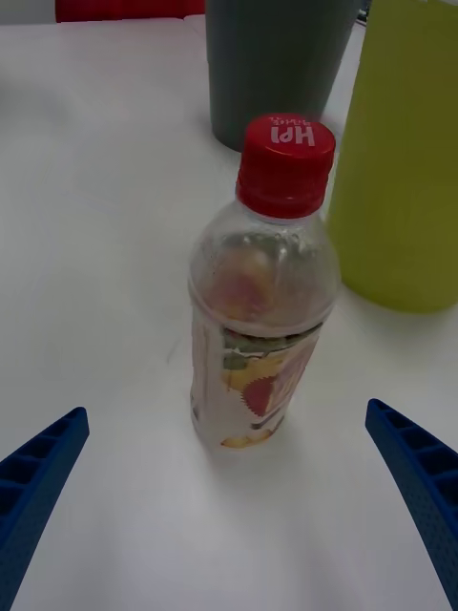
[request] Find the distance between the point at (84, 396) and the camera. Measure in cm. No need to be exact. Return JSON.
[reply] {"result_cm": 27}
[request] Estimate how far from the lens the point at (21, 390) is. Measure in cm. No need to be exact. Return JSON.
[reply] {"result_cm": 26}
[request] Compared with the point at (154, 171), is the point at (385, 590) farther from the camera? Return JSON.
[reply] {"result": false}
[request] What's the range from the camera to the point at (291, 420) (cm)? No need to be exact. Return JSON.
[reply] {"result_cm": 27}
